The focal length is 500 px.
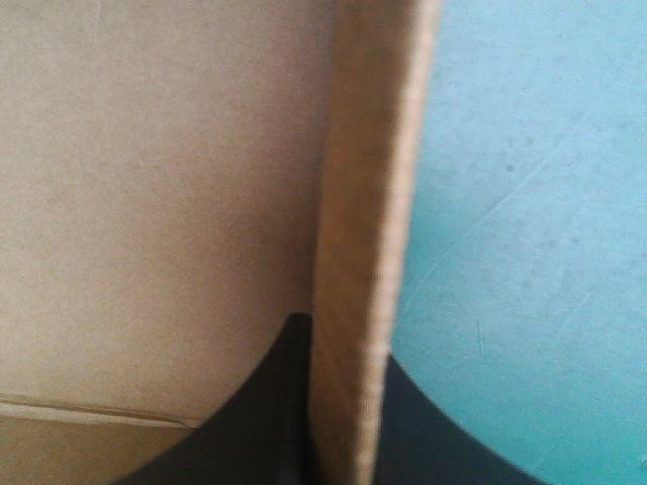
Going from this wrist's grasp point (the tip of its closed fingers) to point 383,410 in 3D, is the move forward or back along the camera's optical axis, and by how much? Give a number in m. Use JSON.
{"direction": "back", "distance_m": 0.043}

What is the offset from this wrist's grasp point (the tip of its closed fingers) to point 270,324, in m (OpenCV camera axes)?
(-0.019, 0.003, 0.043)

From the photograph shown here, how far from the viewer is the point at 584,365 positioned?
0.168 metres

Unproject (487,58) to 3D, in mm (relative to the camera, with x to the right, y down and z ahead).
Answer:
(48, -47, 146)

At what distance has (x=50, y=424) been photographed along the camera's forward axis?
0.568 feet

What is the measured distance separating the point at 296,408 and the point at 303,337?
0.98 inches

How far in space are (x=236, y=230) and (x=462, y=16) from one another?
92 millimetres

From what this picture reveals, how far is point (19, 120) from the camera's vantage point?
15.0cm

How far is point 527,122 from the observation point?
150mm

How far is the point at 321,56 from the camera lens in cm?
14.5

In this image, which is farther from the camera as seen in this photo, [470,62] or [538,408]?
[538,408]

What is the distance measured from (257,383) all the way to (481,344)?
0.104 meters

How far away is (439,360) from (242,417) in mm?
108

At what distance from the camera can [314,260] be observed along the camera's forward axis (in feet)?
0.523

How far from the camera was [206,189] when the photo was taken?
15.5cm

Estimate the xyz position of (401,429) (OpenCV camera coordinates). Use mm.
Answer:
(12, 31, 73)

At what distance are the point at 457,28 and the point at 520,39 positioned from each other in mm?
18

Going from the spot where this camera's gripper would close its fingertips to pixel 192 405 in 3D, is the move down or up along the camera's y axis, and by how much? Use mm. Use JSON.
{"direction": "down", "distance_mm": 32}

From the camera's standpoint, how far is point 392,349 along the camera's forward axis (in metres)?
0.169

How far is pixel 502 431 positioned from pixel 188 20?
16.7 cm

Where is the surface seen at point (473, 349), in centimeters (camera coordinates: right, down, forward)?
(5.1, 4.4, 16.8)

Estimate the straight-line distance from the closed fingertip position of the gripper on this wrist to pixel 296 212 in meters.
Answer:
0.049

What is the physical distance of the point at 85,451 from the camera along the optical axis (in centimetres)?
16.6
